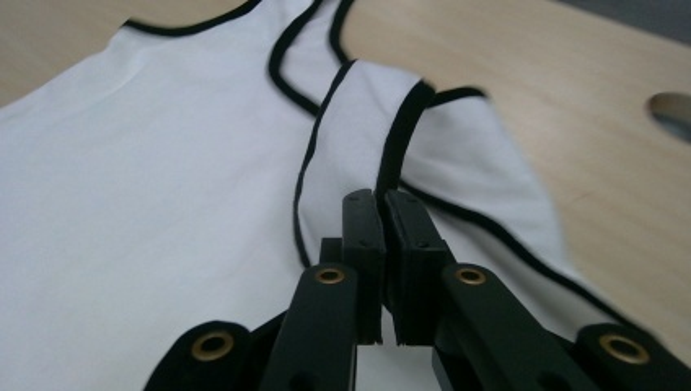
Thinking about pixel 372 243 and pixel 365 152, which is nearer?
pixel 372 243

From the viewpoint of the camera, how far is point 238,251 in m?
0.139

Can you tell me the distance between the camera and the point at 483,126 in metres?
0.170

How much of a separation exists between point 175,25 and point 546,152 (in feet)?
0.737

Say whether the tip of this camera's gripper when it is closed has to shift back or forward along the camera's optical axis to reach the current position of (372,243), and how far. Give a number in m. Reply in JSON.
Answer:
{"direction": "back", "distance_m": 0.036}

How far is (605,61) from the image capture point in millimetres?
204

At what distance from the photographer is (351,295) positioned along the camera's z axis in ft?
0.209

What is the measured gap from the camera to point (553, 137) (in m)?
0.172

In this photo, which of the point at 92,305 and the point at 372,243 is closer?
the point at 372,243

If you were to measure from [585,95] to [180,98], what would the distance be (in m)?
0.214

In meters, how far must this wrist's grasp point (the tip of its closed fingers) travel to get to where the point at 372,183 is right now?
0.034

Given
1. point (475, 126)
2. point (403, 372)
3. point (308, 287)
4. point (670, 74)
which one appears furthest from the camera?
point (670, 74)

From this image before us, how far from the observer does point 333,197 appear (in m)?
0.143

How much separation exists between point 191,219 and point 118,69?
112 mm

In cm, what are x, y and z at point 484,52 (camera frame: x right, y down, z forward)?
(8.2, -8.4, 20.7)

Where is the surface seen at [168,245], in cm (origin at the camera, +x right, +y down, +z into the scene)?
(-6.9, 2.0, 13.9)

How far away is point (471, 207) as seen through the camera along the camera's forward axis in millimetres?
147

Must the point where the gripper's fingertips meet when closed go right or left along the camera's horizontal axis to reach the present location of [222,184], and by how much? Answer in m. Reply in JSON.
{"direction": "left", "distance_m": 0.062}

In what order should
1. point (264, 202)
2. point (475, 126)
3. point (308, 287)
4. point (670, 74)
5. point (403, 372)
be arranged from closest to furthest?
point (308, 287) → point (403, 372) → point (264, 202) → point (475, 126) → point (670, 74)

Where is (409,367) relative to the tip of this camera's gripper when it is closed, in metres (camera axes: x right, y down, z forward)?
(0.012, 0.050, 0.003)

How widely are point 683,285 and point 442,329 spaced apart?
12.4 cm

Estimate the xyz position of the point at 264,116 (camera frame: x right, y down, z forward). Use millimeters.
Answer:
(-40, -39, 176)

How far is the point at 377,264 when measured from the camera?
7.5 centimetres

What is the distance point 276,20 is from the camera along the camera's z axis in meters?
0.220

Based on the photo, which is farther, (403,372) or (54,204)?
(54,204)

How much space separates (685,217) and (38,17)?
36.7 centimetres

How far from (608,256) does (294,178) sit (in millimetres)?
132
